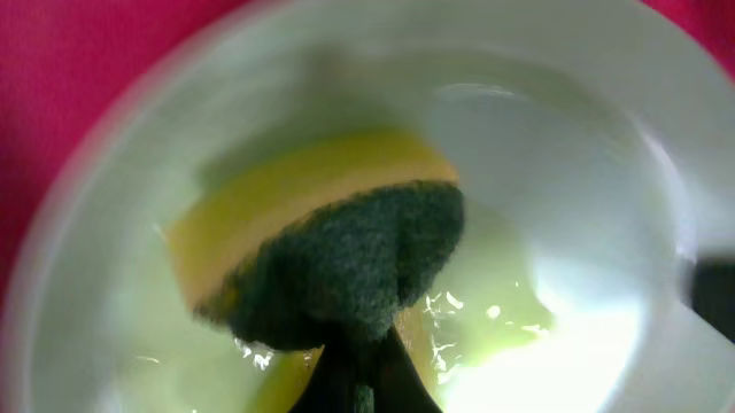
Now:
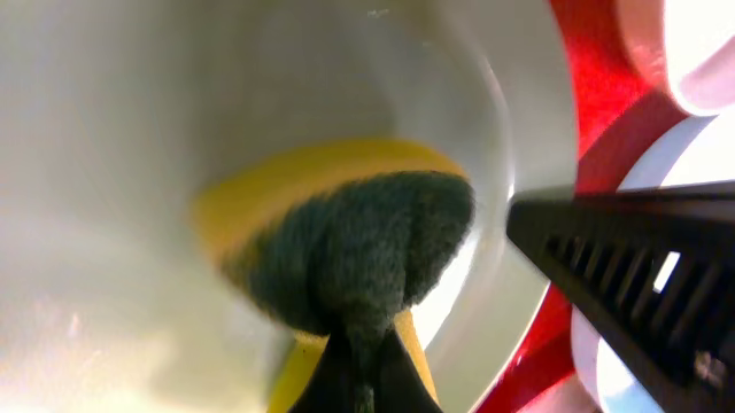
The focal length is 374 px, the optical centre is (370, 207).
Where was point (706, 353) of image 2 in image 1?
out of view
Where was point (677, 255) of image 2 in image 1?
out of view
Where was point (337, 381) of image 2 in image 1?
on the gripper
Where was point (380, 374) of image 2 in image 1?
on the gripper
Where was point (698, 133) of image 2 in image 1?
out of view
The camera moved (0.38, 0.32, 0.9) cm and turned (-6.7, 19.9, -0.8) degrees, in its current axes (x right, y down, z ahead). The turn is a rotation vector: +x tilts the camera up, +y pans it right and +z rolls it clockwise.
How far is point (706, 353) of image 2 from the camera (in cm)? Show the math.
Same point in image 1: out of view, so can't triangulate
Estimated depth ~ 9.2 cm
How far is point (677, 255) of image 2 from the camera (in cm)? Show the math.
Same point in image 1: out of view, so can't triangulate
Estimated depth ~ 9.3 cm
